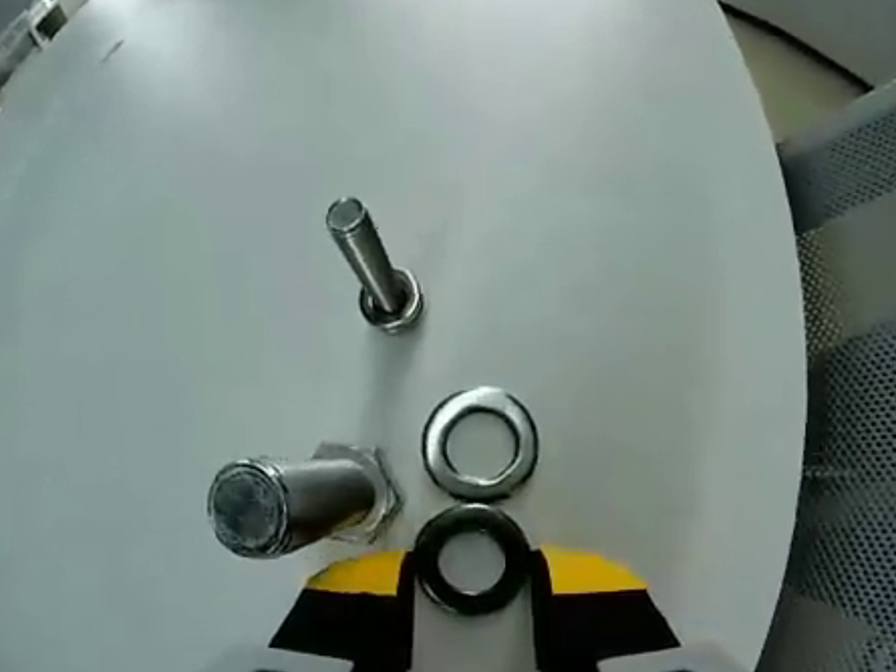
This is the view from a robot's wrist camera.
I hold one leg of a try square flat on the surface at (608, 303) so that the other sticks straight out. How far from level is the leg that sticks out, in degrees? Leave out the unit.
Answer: 90
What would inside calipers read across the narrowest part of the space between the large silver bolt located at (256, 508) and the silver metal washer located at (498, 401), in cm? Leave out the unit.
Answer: 1
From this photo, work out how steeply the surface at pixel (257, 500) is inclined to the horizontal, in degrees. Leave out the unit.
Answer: 10
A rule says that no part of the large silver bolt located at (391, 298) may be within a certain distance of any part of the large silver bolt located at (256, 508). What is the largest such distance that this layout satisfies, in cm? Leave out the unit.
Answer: 4
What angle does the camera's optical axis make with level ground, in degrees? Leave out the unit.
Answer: 72
